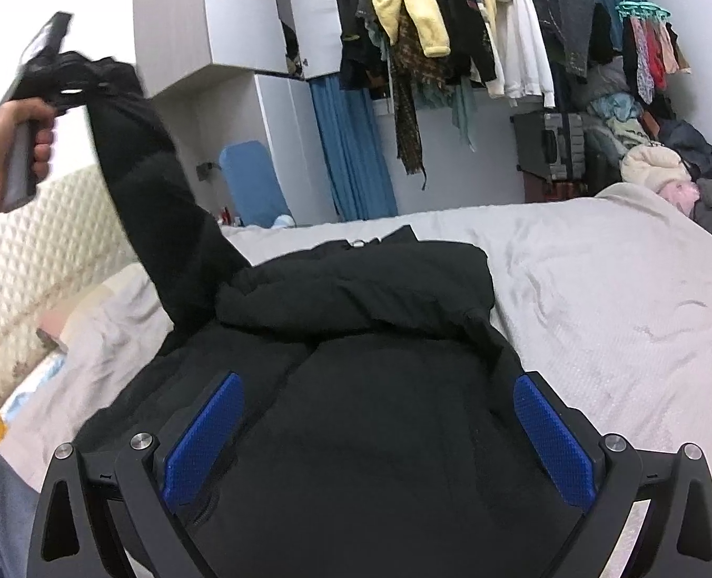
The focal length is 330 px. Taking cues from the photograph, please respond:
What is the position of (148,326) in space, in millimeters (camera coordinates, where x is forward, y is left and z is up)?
(670, 507, -93)

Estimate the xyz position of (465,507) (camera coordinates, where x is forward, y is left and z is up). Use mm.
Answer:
(198, -81, -170)

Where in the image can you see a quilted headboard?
[47,244]

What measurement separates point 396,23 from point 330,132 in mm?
1172

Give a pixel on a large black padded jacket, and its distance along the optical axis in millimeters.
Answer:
(368,360), 378 millimeters

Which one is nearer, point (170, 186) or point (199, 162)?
point (170, 186)

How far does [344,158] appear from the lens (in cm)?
218.8

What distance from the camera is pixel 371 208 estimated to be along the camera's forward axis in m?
2.333

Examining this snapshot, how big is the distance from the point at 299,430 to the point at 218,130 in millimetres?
1725

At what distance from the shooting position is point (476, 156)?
2117mm

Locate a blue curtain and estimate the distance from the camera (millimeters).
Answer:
[352, 155], 2159 millimeters

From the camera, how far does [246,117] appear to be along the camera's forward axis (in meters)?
1.442

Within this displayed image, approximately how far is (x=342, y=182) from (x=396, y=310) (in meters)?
2.043

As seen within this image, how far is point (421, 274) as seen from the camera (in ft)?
1.352

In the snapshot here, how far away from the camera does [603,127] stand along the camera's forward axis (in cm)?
131.3

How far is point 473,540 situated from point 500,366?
169 millimetres

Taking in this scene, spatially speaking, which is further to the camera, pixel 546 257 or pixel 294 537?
pixel 546 257

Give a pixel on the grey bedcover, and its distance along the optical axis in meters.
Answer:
[642,307], 0.348 meters

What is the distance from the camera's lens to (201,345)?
1.627ft

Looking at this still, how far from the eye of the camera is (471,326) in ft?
1.149

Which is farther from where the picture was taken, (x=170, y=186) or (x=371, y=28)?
(x=371, y=28)
